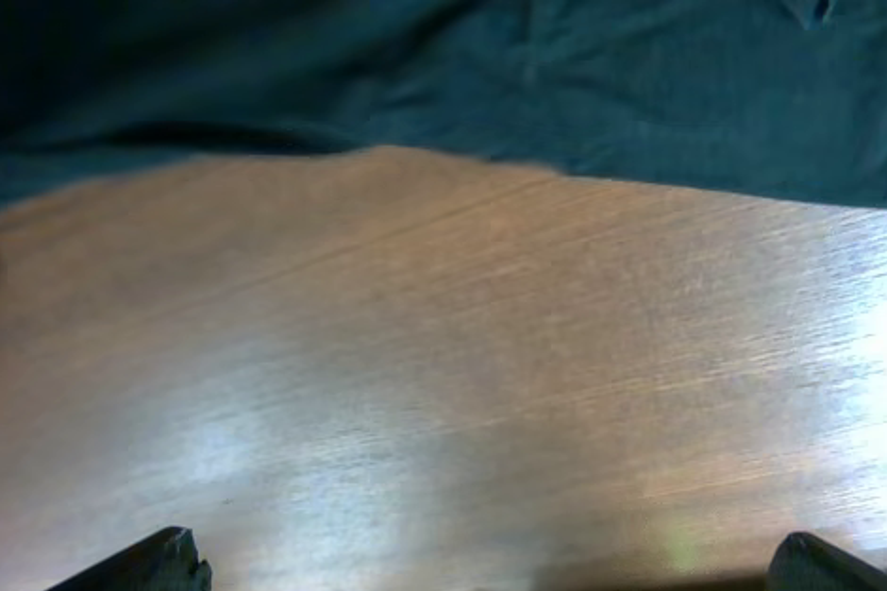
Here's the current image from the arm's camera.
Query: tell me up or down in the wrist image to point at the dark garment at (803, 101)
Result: Up.
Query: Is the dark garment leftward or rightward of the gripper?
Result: Right.
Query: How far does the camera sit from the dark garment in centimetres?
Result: ~22.0 cm.
